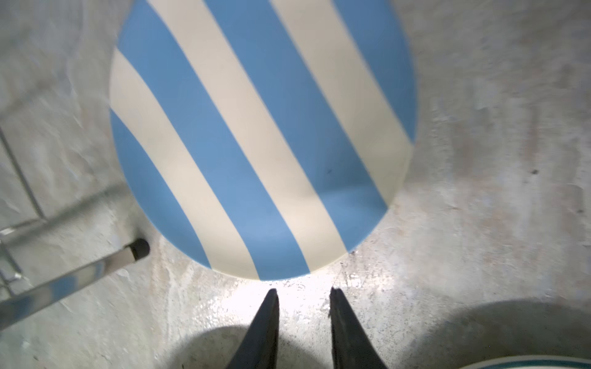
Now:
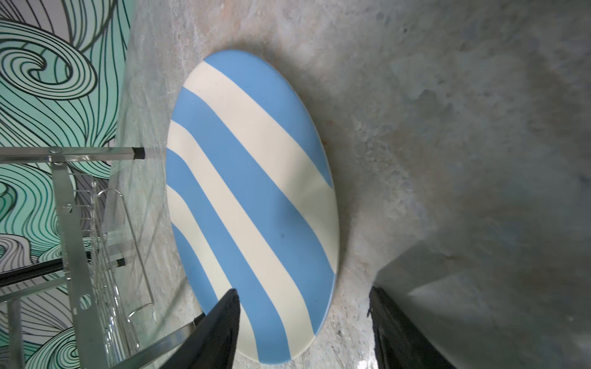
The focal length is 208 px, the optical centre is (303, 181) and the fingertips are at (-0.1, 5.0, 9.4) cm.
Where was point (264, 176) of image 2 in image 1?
[323, 103]
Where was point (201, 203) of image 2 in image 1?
[190, 97]
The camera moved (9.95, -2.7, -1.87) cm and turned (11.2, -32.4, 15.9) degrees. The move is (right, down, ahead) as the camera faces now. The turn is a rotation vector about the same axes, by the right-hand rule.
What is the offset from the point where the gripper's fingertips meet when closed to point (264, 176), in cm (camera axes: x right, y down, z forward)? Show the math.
In image 1: (323, 103)
Lens distortion: small
With the camera's turn undone = (323, 103) rotated by (-11.2, 32.4, -15.9) degrees = (434, 115)
Shift in x = 434 - 264 = 170 px
Pixels from centre = 434 - 303 = 131 px
Depth = (focal length * move right - pixels from centre * move ahead) / shift = (208 * 9.95 - 131 * (-1.87)) / 170 = (2069.6 - (-244.97)) / 170 = 2314.57 / 170 = 13.6 cm
Right of the camera = (x - centre x) * depth / focal length = (264 - 303) * 13.6 / 208 = -2.5 cm
Down from the camera = (y - centre y) * depth / focal length = (176 - 181) * 13.6 / 208 = -0.3 cm
From the fingertips = (right, down, depth) - fingertips = (-2.5, -0.3, 13.6) - (-0.1, 5.0, 9.4) = (-2.4, -5.3, 4.2) cm
Between the fingers? no
